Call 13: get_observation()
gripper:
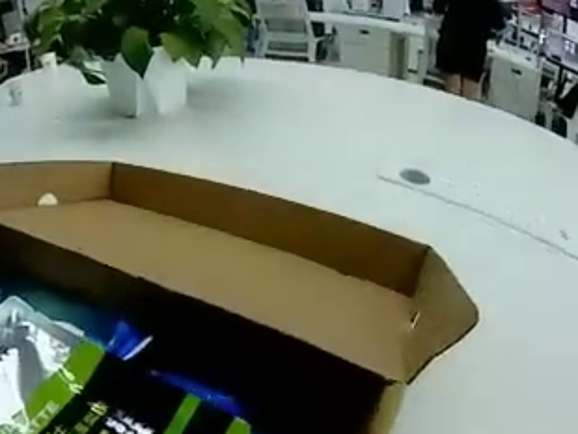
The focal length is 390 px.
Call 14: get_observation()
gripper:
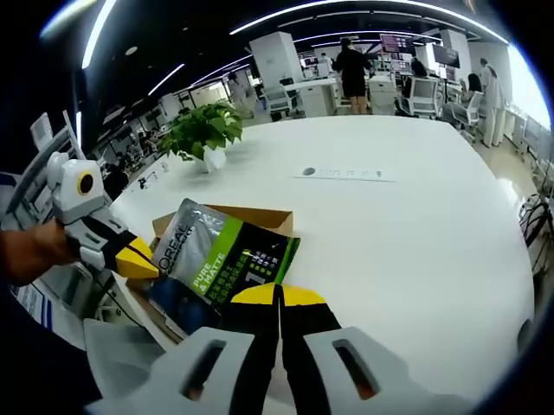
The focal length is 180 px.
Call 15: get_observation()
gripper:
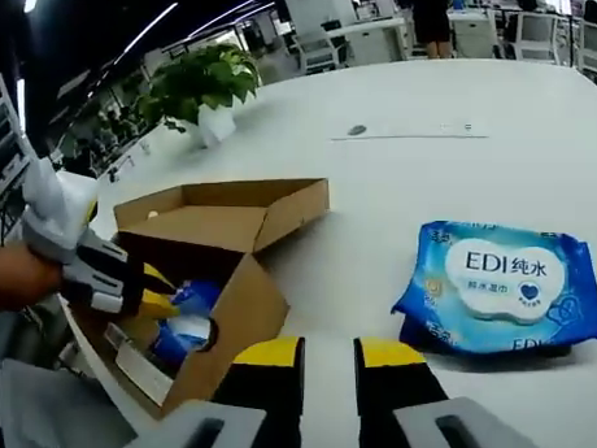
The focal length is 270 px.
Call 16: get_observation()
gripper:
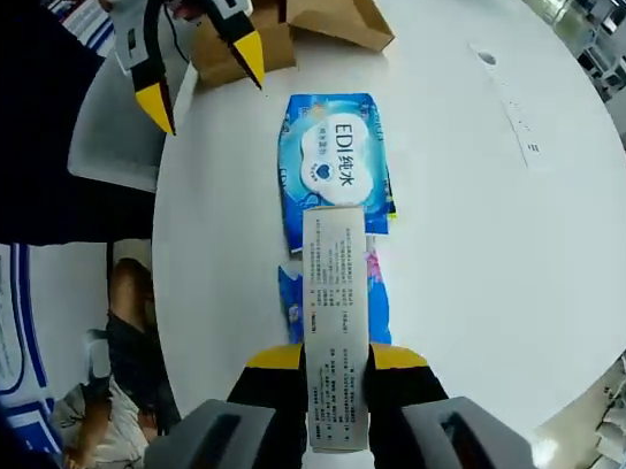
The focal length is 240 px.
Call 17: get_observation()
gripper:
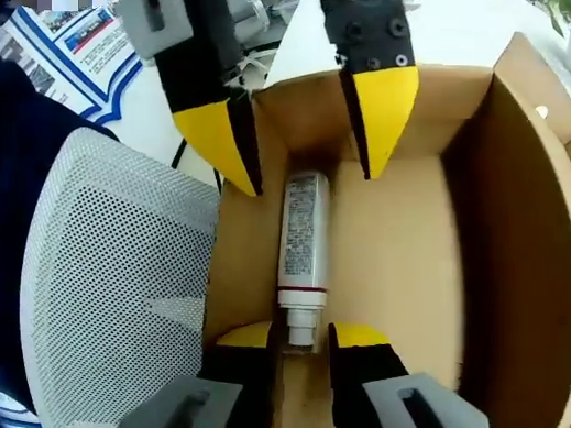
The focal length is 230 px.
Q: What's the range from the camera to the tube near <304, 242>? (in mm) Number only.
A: 141
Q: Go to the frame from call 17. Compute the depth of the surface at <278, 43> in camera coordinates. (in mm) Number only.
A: 1702
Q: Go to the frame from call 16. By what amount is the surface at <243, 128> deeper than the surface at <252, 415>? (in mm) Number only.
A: 257
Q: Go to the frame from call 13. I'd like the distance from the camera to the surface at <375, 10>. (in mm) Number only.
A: 4911
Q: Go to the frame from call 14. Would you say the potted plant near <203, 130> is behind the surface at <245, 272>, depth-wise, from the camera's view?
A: Yes.
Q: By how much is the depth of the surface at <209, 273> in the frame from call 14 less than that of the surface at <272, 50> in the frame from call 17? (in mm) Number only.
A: 1513
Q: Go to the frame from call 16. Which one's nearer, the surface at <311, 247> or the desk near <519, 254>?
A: surface at <311, 247>
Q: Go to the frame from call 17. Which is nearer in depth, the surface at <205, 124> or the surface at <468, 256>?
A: surface at <205, 124>
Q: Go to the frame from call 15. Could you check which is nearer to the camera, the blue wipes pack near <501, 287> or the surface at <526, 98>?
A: blue wipes pack near <501, 287>
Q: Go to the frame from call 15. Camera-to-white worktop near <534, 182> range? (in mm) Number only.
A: 254
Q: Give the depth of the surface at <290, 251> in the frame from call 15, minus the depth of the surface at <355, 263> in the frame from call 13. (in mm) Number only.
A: 44
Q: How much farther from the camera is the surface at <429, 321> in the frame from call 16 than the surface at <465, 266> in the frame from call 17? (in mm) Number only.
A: 119
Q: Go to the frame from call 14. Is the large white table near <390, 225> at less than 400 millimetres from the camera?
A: Yes.
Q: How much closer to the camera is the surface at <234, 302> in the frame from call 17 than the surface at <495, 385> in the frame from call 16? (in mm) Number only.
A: 108
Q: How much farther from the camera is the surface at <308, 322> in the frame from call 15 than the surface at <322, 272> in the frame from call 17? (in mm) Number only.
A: 119
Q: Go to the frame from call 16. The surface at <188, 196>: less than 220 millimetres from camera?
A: No.
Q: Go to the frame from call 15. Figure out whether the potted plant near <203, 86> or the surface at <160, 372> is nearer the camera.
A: surface at <160, 372>
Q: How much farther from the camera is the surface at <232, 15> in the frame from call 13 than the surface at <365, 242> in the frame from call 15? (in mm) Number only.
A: 313
